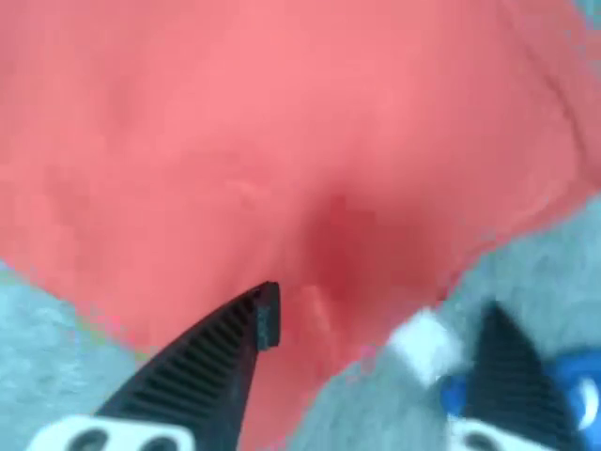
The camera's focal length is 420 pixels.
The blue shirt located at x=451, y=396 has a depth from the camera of 17 centimetres.
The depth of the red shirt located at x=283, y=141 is 14 centimetres.
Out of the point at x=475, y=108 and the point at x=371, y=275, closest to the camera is the point at x=475, y=108.
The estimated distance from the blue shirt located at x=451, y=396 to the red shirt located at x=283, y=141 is 12 centimetres.
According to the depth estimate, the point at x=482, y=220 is 15 centimetres from the camera.
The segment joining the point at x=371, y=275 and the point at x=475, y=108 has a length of 7 centimetres.
